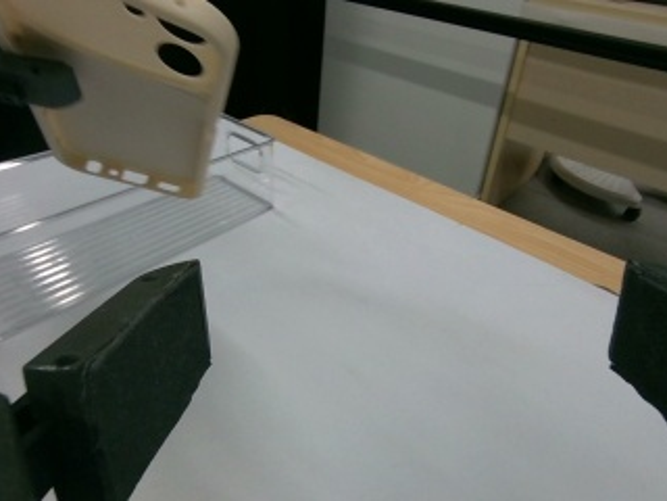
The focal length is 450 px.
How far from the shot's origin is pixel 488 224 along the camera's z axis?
497 millimetres

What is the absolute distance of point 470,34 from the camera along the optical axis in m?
1.366

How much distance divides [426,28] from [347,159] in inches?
42.59

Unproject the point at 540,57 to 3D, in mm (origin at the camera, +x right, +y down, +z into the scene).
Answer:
(606, -564, 1272)

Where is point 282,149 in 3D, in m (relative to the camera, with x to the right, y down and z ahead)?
(-0.063, -0.128, 0.582)

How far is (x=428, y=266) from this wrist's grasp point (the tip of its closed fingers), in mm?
294

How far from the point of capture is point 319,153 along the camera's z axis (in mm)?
619

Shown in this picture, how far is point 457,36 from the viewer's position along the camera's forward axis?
1397 mm

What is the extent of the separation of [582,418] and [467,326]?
98 millimetres

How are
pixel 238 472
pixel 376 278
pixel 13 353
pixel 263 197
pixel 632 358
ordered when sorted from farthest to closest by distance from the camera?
pixel 263 197
pixel 376 278
pixel 13 353
pixel 238 472
pixel 632 358

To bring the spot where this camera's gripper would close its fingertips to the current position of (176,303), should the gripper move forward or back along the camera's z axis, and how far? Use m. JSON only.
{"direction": "back", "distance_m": 0.030}

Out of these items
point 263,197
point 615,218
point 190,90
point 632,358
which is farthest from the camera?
point 615,218

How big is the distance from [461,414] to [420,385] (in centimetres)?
3.2

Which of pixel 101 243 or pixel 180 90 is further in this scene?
pixel 101 243

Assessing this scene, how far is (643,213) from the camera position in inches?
67.04

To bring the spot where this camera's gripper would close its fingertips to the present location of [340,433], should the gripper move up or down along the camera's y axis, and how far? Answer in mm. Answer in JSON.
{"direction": "down", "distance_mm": 101}

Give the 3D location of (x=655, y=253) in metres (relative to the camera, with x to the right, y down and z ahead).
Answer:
(1.127, 0.011, 1.491)

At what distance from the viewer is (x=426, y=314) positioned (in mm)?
349

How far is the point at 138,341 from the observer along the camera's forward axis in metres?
0.071

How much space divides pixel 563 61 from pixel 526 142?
0.266 meters

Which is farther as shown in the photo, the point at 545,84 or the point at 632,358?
the point at 545,84

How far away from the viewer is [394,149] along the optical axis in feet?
5.721

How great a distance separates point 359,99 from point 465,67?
1.510ft

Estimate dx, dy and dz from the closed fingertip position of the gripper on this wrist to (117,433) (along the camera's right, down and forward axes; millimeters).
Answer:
(-48, 19, -45)

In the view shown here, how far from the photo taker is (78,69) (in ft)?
0.638

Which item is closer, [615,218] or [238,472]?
[238,472]

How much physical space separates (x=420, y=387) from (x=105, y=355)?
0.257m
